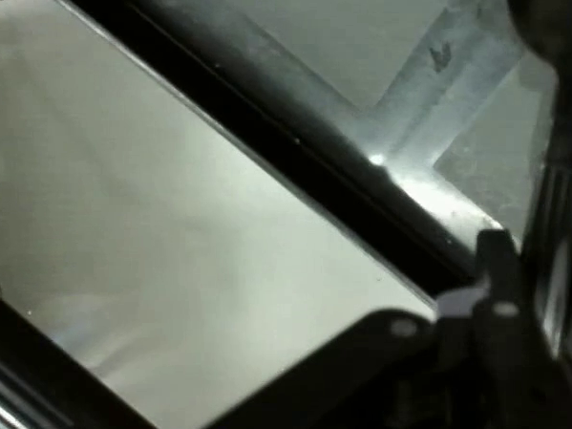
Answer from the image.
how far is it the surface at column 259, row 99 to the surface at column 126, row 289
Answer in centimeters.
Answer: 150.9cm
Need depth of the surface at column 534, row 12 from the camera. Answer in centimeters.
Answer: 14.8cm
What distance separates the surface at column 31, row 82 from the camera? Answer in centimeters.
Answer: 156.7cm
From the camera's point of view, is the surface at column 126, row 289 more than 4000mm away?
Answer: no
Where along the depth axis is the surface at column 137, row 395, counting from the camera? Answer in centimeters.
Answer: 191.2cm
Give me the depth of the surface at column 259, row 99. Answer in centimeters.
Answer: 28.9cm
